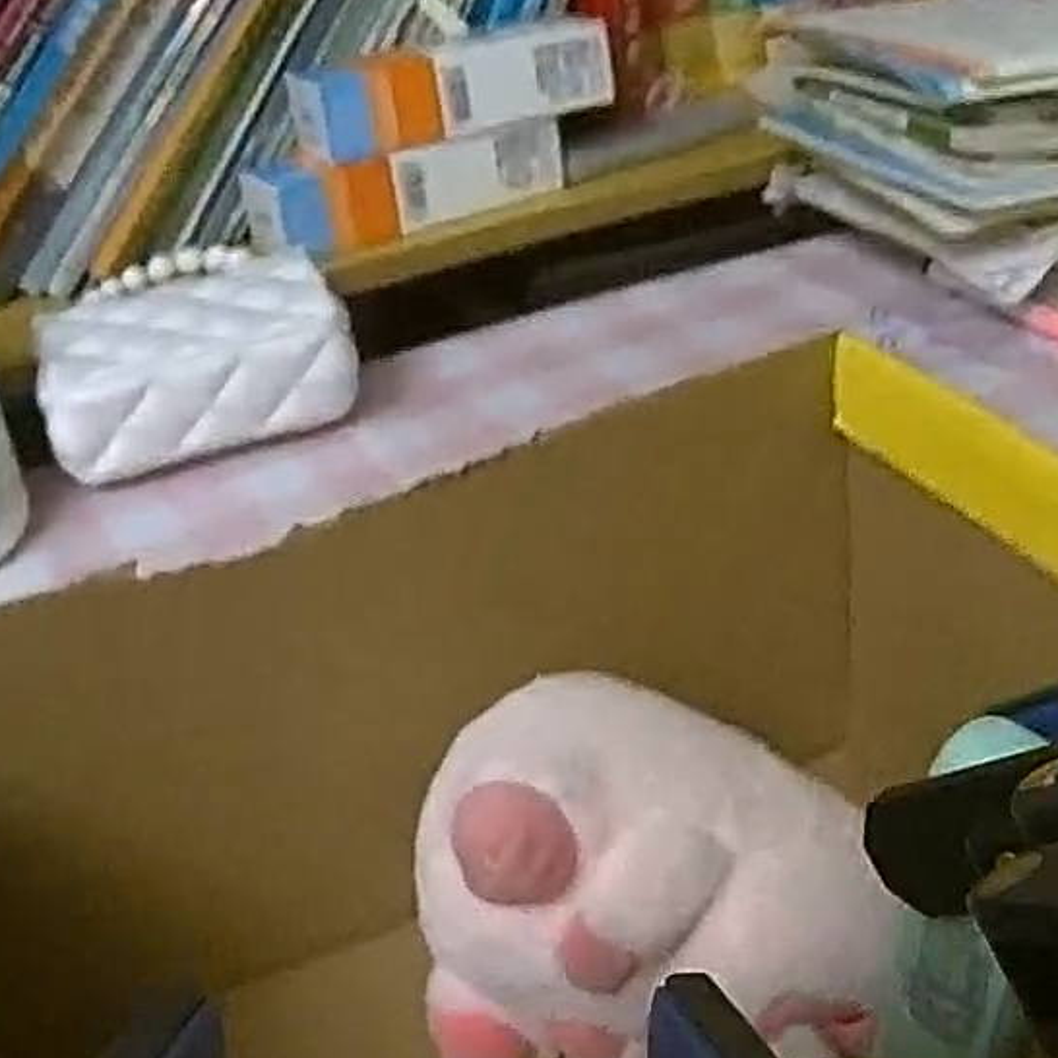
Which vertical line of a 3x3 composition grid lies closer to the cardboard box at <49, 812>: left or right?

left

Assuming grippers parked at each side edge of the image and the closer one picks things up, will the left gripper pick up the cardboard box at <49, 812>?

yes

